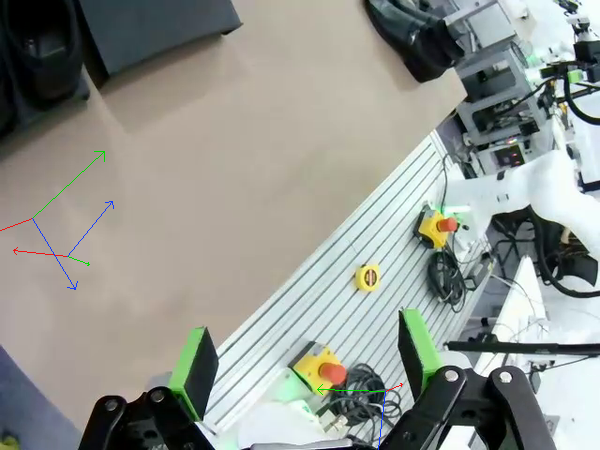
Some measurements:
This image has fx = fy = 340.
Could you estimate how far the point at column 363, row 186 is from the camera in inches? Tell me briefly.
23.9 inches.
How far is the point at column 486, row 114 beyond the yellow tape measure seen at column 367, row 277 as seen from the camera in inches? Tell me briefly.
Depth difference is 66.6 inches.
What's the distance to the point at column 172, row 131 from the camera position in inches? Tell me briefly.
I'd estimate 16.7 inches.
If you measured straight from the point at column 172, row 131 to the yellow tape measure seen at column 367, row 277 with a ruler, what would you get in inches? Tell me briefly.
The distance is about 20.4 inches.
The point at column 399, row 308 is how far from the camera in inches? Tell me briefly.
I'd estimate 32.6 inches.
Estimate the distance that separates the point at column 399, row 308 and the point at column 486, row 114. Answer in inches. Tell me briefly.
93.2 inches or so.
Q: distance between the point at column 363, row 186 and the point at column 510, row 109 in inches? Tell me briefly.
97.6 inches
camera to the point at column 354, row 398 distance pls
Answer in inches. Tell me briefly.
Roughly 26.6 inches.
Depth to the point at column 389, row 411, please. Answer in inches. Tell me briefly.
30.2 inches.
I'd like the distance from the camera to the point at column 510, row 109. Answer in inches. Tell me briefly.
Roughly 90.0 inches.
